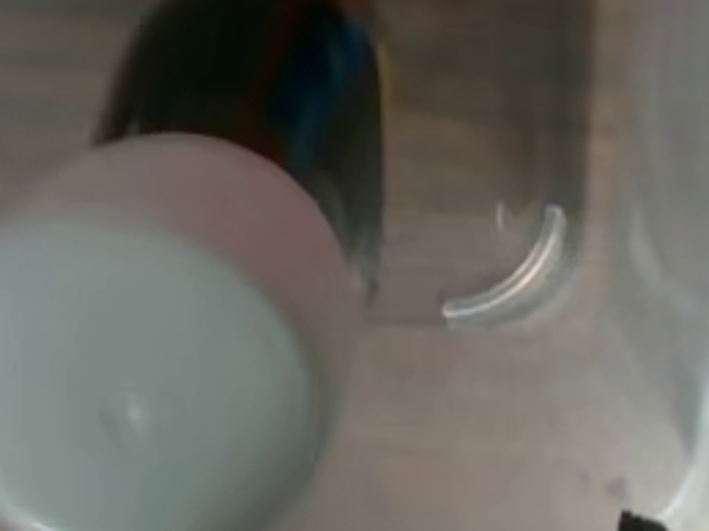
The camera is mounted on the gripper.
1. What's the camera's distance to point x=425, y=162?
I'd say 17.4 centimetres.
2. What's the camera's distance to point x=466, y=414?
I'd say 19.1 centimetres.
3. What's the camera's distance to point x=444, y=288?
I'd say 18.2 centimetres.
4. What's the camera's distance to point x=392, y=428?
I'd say 19.3 centimetres.
